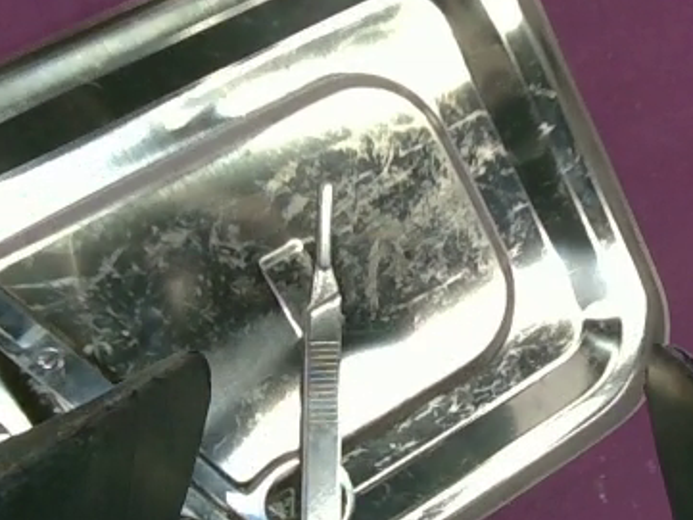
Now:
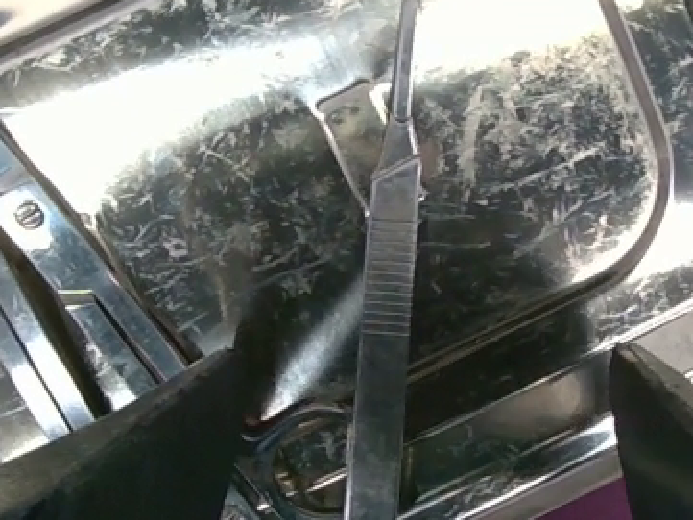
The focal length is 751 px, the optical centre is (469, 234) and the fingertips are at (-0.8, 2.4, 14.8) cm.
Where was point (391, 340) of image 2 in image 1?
[327, 426]
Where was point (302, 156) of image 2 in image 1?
[251, 299]
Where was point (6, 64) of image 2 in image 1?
[19, 252]
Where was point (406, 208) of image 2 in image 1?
[332, 330]
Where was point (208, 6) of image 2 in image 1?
[176, 198]
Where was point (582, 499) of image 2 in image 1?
out of view
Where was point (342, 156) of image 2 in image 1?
[281, 296]
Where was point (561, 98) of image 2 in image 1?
[435, 241]
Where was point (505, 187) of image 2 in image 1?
[400, 307]
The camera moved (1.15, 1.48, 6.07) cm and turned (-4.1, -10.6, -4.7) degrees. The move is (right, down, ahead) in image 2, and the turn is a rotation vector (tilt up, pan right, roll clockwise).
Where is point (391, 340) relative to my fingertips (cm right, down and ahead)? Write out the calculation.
In image 1: (327, 426)
Lens distortion: small
Without the rotation = (327, 426) rotated by (4.1, 10.6, 4.7) degrees = (456, 360)
Parallax in x = 456 - 391 = 65 px
Pixels from centre = 456 - 469 = -13 px
Depth = (focal length * move right - pixels from centre * move ahead) / parallax = (751 * 1.15 - (-13) * 6.07) / 65 = (863.65 - (-78.91)) / 65 = 942.56 / 65 = 14.5 cm
Right of the camera = (x - centre x) * depth / focal length = (391 - 469) * 14.5 / 751 = -1.5 cm
Down from the camera = (y - centre y) * depth / focal length = (340 - 234) * 14.5 / 751 = 2.0 cm
Offset = (right, down, depth) - fingertips = (-1.5, 2.0, 14.5) - (-0.8, 2.4, 14.8) = (-0.7, -0.4, -0.3) cm
Is that point where the fingertips would close? yes
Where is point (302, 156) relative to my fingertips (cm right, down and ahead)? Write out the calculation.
In image 1: (251, 299)
Lens distortion: small
Without the rotation = (251, 299) rotated by (4.1, 10.6, 4.7) degrees = (394, 232)
Parallax in x = 394 - 302 = 92 px
Pixels from centre = 394 - 469 = -75 px
Depth = (focal length * move right - pixels from centre * move ahead) / parallax = (751 * 1.15 - (-75) * 6.07) / 92 = (863.65 - (-455.25)) / 92 = 1318.9 / 92 = 14.3 cm
Right of the camera = (x - centre x) * depth / focal length = (302 - 469) * 14.3 / 751 = -3.2 cm
Down from the camera = (y - centre y) * depth / focal length = (156 - 234) * 14.3 / 751 = -1.5 cm
Offset = (right, down, depth) - fingertips = (-3.2, -1.5, 14.3) - (-0.8, 2.4, 14.8) = (-2.4, -3.9, -0.5) cm
Is that point where the fingertips would close? no
